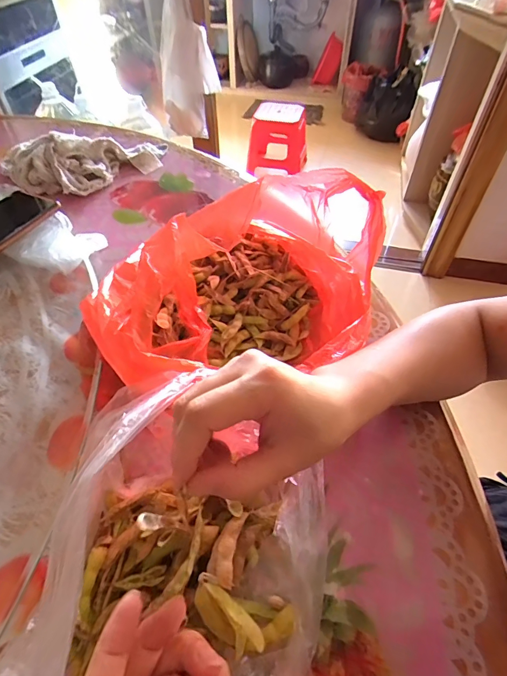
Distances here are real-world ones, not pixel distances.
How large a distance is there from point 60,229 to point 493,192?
1.33 m

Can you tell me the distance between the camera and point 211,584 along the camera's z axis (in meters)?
0.23

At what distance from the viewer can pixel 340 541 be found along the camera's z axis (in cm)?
27.3

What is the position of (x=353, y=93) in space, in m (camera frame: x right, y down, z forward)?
(0.619, -1.508, 2.350)

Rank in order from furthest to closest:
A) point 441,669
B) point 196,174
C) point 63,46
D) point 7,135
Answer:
1. point 63,46
2. point 7,135
3. point 196,174
4. point 441,669

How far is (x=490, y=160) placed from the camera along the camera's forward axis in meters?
1.29

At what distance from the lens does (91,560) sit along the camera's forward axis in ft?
0.75

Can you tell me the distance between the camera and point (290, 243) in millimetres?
423

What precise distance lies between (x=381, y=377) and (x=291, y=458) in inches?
3.82

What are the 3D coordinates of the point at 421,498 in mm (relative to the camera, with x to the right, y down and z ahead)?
(129, 123, 293)

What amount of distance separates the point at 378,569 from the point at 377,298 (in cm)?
26.6

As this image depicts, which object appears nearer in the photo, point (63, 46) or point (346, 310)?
point (346, 310)

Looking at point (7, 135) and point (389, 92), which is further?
point (389, 92)

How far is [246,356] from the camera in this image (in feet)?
0.69

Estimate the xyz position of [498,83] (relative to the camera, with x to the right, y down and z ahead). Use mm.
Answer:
(726, -756, 1131)

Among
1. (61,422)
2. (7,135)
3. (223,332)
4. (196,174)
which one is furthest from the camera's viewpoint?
(7,135)

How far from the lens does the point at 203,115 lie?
47.79 inches

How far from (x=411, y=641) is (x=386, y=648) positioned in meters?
0.02

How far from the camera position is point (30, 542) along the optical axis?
0.27 metres

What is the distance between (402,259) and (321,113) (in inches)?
59.26

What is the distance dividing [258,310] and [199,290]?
0.216 ft

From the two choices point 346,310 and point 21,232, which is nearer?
point 346,310

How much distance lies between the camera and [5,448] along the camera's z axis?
12.24 inches
